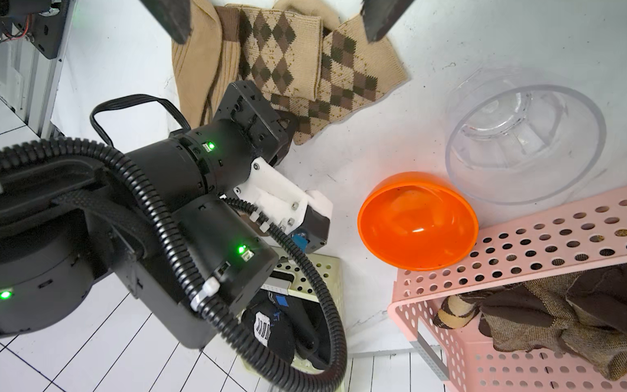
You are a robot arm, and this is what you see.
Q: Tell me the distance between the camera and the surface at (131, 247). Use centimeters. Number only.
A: 11.7
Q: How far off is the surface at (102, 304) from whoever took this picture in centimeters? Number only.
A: 47.6
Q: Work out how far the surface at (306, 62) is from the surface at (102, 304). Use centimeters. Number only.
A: 53.3
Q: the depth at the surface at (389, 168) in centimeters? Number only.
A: 32.1
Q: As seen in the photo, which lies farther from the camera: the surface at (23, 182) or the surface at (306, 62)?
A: surface at (306, 62)
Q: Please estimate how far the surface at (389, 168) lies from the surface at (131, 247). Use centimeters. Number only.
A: 26.9
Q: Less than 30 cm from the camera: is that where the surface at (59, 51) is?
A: no
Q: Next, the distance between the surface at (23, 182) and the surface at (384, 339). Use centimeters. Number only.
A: 52.1
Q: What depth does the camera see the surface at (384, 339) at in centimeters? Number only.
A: 49.9
